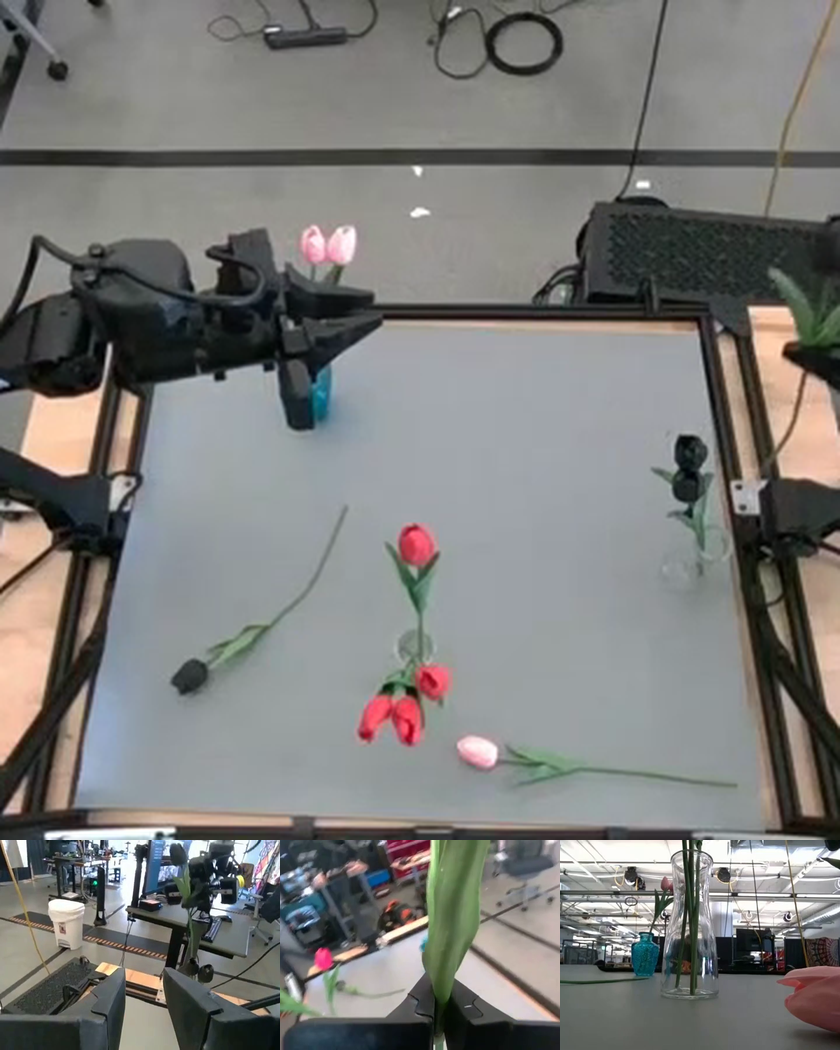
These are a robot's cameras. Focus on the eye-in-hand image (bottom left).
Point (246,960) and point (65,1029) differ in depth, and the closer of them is point (65,1029).
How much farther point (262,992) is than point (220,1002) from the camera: 2.18m.
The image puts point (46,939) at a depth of 2.70m.
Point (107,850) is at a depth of 5.14m.
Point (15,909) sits 3.53m from the camera.
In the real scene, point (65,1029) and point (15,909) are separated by 4.32m, point to point.
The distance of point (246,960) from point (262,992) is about 0.69m.
